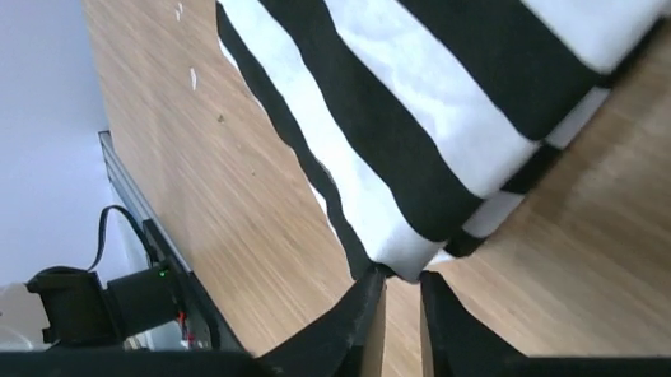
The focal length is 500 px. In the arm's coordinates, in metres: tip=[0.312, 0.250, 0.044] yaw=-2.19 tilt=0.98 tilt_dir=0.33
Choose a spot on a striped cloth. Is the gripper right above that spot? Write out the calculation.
Striped cloth: pixel (428, 54)
Spot straight below the gripper: (408, 275)
Gap right in the image ≈ 0.000 m
Gap up in the image ≈ 0.064 m
Image right, in the arm's axes = (cos(yaw), sin(yaw)) = (cos(-2.19), sin(-2.19)) = (-0.580, -0.814)
Image up, in the arm's axes = (-sin(yaw), cos(yaw)) = (0.814, -0.580)
Move = gap right × image right + gap up × image up = 0.000 × (-0.580, -0.814) + 0.064 × (0.814, -0.580) = (0.052, -0.037) m
Goal = tip + move = (0.312, 0.250) + (0.052, -0.037) = (0.364, 0.213) m
Length of the move = √(0.052² + (-0.037)²) = 0.064 m
Lined up (within 0.02 m)? 0.064 ≥ 0.02, so no
